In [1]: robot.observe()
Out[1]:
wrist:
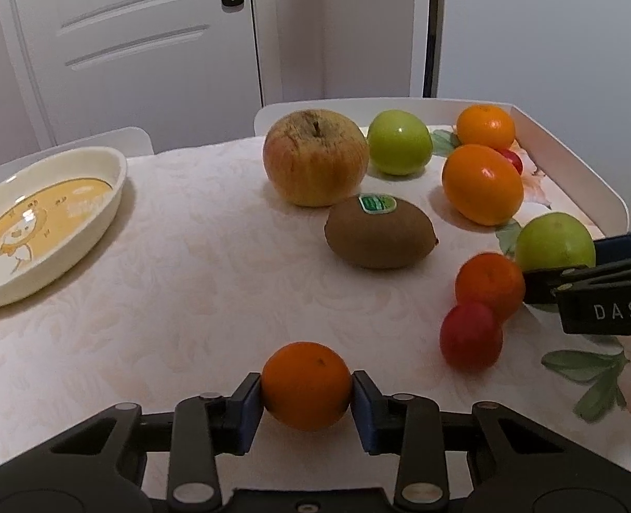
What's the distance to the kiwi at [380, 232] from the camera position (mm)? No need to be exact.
208 mm.

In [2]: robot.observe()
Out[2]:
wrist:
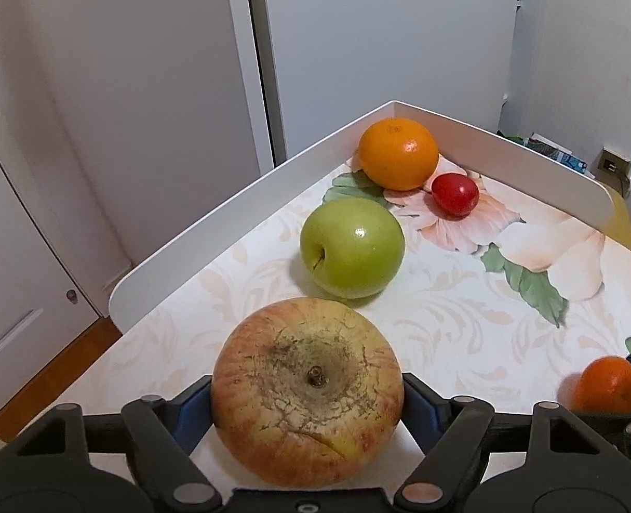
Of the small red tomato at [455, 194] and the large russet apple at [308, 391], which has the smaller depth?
The large russet apple.

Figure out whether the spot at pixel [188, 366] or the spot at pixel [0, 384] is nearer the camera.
The spot at pixel [188, 366].

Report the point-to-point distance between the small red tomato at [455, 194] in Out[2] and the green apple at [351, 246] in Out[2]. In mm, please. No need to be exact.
104 mm.

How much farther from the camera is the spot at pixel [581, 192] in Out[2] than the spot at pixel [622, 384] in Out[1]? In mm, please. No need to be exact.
74 mm.

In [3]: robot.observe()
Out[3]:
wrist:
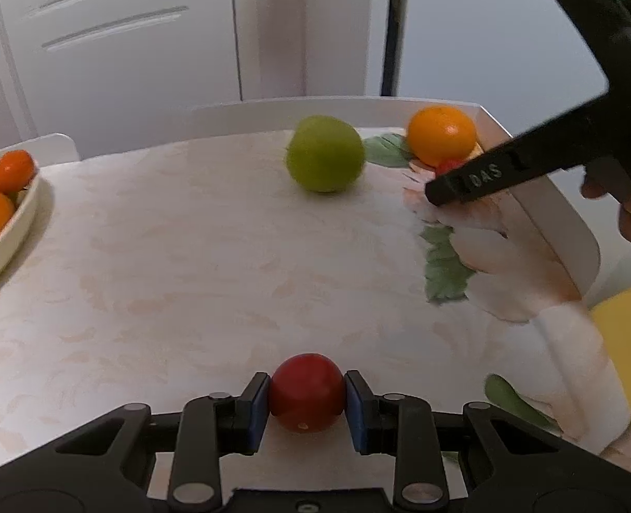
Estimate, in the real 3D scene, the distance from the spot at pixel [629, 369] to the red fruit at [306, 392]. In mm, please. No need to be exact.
703 mm.

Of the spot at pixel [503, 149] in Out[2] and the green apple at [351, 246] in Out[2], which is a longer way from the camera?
The spot at pixel [503, 149] in Out[2].

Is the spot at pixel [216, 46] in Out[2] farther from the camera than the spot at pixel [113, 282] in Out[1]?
Yep.

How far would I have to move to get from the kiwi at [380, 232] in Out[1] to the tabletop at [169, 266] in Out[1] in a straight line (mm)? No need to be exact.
132 mm.

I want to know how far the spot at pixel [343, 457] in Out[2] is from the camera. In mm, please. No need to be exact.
104 mm.

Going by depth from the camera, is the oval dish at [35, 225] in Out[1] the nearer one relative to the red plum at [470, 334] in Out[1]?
Nope.

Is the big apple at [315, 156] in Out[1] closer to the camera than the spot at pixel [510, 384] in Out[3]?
Nope.

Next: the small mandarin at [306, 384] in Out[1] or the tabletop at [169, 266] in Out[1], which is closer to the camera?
The small mandarin.

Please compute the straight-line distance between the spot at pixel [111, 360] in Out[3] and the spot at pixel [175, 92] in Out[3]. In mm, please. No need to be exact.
1123 mm.

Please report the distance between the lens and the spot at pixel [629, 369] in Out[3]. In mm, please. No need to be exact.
510 mm.

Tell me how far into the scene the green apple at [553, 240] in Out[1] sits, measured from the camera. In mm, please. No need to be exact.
182 mm.

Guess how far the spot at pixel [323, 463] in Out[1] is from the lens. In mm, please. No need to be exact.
143 mm.

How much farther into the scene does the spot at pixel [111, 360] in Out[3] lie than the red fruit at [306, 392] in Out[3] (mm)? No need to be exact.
41 mm.

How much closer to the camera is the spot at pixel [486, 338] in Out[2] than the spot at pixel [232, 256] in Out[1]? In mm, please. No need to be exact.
53 mm.

